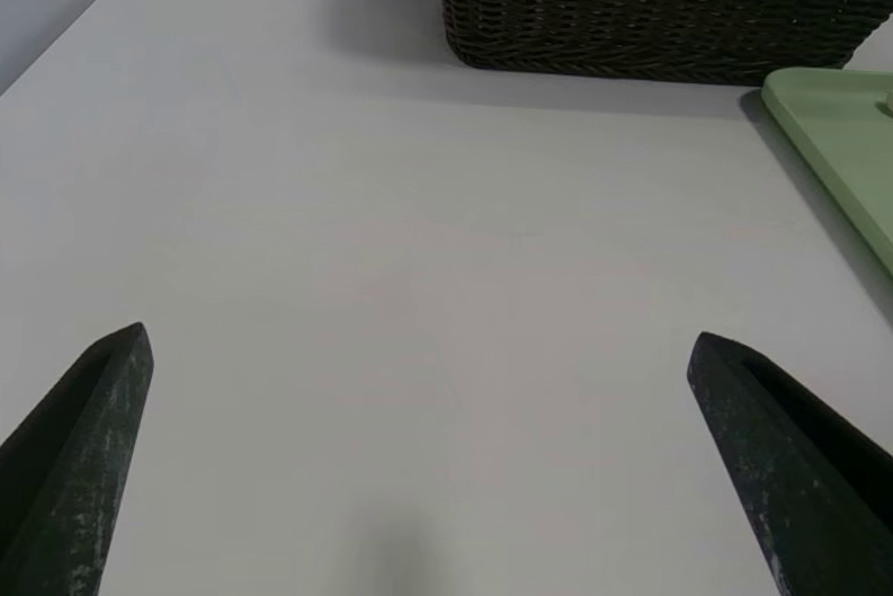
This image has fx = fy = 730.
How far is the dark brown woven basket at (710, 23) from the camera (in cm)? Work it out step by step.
Physical size: about 23.8 cm
Edge pixels: (446, 23), (878, 23)
Size in pixels = 878 - 446 = 432 px
Depth = focal length * physical size / size in pixels = 730 * 23.8 / 432 = 40.2 cm
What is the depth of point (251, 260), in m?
0.294
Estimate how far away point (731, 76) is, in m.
0.431
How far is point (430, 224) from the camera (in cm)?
31.6
